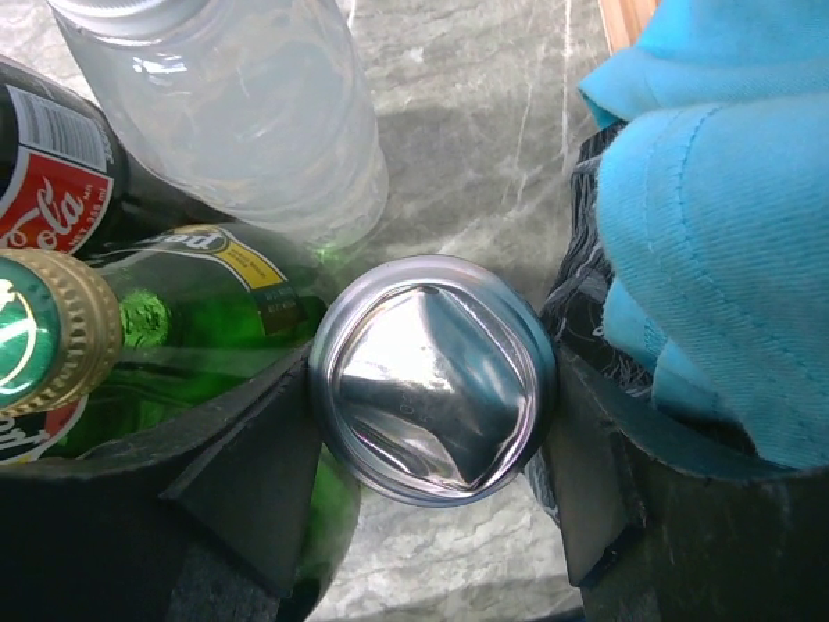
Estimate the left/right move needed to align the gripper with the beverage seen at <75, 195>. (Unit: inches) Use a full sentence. The side-to-side move that centers the gripper on the beverage seen at <75, 195> is 3.8 inches left.
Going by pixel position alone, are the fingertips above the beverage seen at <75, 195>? No.
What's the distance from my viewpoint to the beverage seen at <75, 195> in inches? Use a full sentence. The beverage seen at <75, 195> is at a depth of 5.7 inches.
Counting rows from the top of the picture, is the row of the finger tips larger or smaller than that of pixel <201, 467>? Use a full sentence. The row number is smaller for the finger tips.
